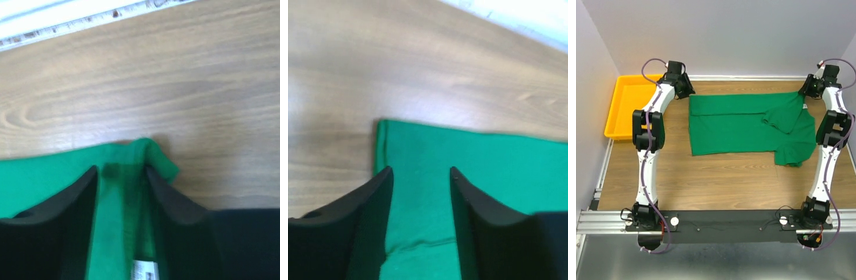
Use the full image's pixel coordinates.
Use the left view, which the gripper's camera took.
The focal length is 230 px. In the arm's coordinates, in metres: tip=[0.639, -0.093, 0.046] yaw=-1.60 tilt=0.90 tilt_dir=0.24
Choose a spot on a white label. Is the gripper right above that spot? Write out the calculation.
White label: pixel (143, 269)
Where the gripper would land: (126, 168)
Gap right in the image ≈ 0.008 m
Gap up in the image ≈ -0.072 m
Image right, in the arm's axes = (cos(yaw), sin(yaw)) = (cos(-1.60), sin(-1.60)) = (-0.029, -1.000)
Image up, in the arm's axes = (-sin(yaw), cos(yaw)) = (1.000, -0.029)
Move = gap right · image right + gap up · image up = 0.008 · (-0.029, -1.000) + (-0.072) · (1.000, -0.029) = (-0.072, -0.006) m
Goal = tip + move = (0.639, -0.093) + (-0.072, -0.006) = (0.567, -0.099) m
Length of the move = √((-0.072)² + (-0.006)²) = 0.072 m
Lined up (within 0.02 m)? 0.072 ≥ 0.02, so no
